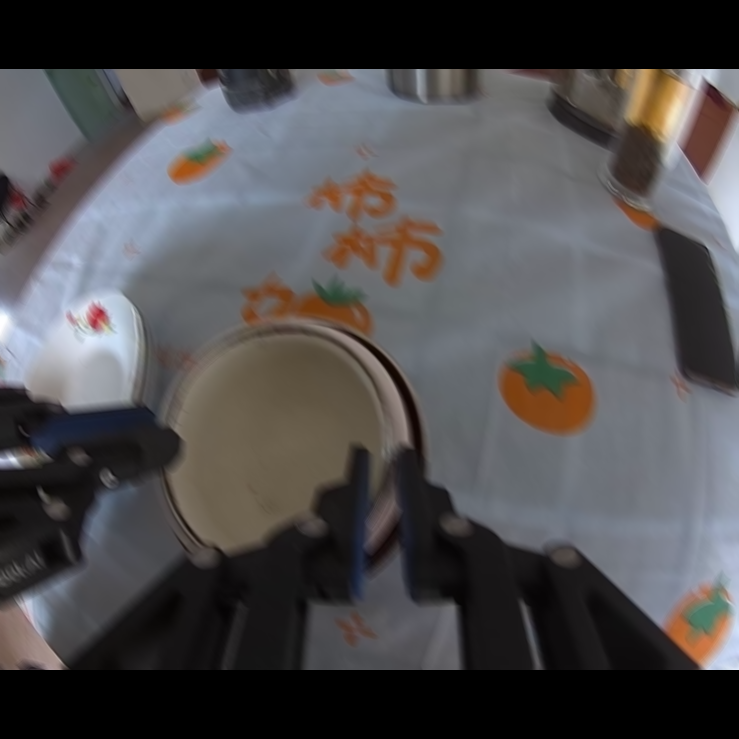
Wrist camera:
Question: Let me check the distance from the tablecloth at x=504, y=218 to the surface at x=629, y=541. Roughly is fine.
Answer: Around 10 in.

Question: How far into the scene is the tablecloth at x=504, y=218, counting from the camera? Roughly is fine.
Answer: Somewhere near 10 in.

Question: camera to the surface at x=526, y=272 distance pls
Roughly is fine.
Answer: Maybe 9 in.

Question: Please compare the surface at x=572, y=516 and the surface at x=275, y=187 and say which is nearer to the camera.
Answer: The surface at x=572, y=516 is closest.

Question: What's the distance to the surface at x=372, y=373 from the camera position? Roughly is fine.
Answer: 5 in or so.

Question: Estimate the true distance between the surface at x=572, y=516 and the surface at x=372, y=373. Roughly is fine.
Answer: Around 6 in.

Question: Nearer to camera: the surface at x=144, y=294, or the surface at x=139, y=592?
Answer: The surface at x=139, y=592 is in front.

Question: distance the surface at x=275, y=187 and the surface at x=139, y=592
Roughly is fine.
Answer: Estimated: 15 in.

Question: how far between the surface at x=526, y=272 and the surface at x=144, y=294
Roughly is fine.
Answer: About 13 in.

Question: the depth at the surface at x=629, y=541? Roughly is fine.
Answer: 6 in.

